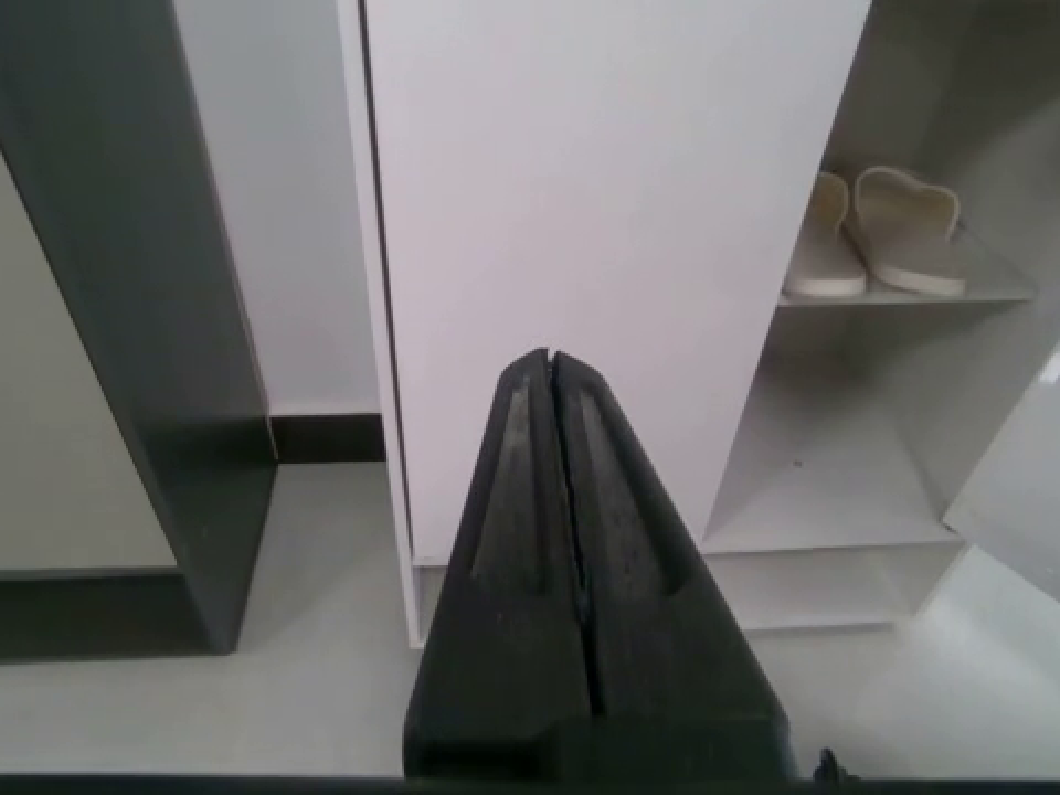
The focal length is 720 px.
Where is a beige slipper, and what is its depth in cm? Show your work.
Location: (904, 217)
Opposite edges: (849, 230), (955, 230)
Apparent size = 955 - 849 = 106 px
Actual size ≈ 7.7 cm
Distance from the camera = focal length · actual size / apparent size = 720 · 7.7 / 106 = 52.3 cm
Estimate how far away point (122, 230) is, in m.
0.429
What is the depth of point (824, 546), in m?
0.552
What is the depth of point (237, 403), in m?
0.642
